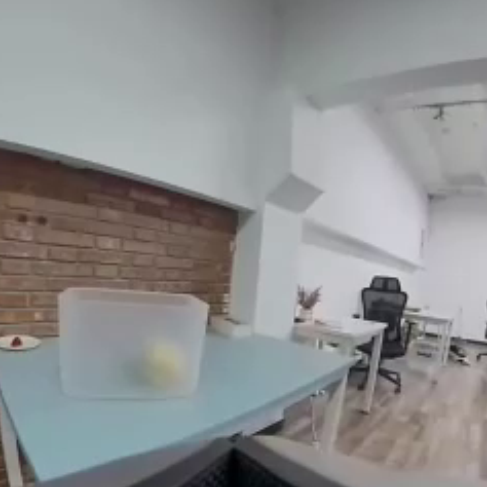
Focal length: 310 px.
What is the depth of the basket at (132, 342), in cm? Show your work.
Real size ≈ 33.0 cm
Edges: (58, 344), (204, 344)
Size in pixels = 204 - 58 = 146 px
Distance = focal length · real size / size in pixels = 310 · 33.0 / 146 = 70.1 cm
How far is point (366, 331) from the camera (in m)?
1.851
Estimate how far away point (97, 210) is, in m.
1.169
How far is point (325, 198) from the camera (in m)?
2.155
